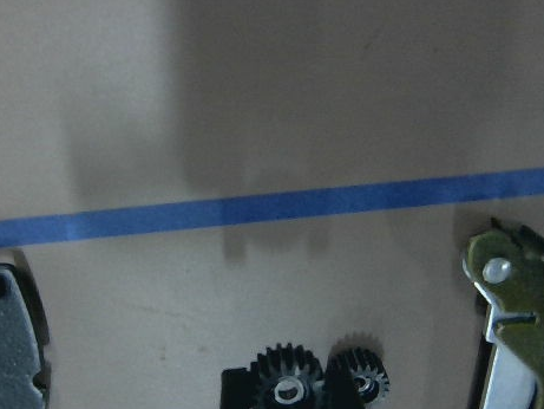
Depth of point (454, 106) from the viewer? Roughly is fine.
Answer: Its depth is about 18 cm.
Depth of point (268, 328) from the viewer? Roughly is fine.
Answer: Its depth is about 20 cm.
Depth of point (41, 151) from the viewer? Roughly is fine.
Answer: Its depth is about 17 cm.
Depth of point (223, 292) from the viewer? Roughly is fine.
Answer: Its depth is about 19 cm.
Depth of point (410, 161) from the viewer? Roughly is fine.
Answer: Its depth is about 18 cm.
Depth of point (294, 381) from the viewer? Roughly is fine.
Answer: Its depth is about 15 cm.
